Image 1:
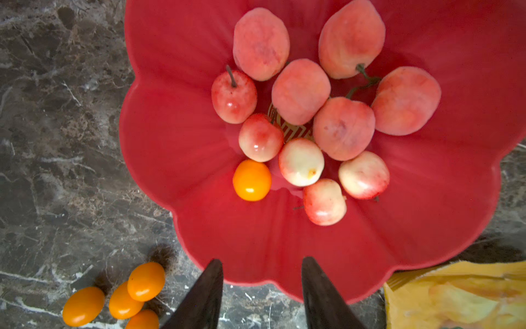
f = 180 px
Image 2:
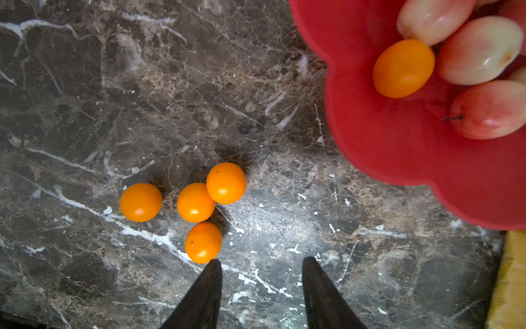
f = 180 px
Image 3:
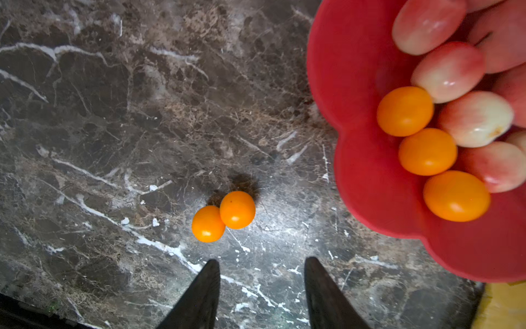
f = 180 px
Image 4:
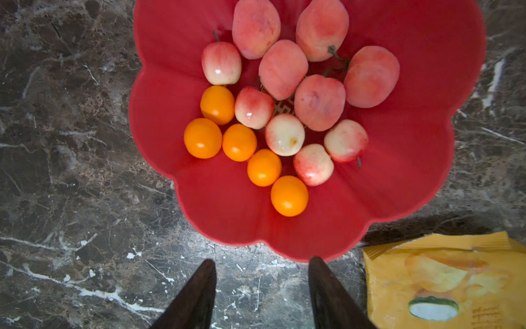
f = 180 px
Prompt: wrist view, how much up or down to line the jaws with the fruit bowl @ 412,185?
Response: Up 1.0 centimetres.

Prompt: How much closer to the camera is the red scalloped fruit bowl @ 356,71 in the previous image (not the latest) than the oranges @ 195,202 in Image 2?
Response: 2.2 centimetres.

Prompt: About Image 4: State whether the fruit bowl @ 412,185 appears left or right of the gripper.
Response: Right.

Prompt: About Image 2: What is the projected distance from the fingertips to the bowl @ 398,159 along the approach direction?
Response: Approx. 4.4 centimetres.

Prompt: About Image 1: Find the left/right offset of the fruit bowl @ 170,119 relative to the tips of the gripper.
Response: Left 7.1 centimetres.

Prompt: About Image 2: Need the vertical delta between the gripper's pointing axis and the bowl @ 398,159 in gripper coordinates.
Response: Up 3.8 centimetres.

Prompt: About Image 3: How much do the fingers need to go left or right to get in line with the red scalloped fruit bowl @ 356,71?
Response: Right 6.7 centimetres.

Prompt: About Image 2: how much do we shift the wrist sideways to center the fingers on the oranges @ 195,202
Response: Left 5.7 centimetres.

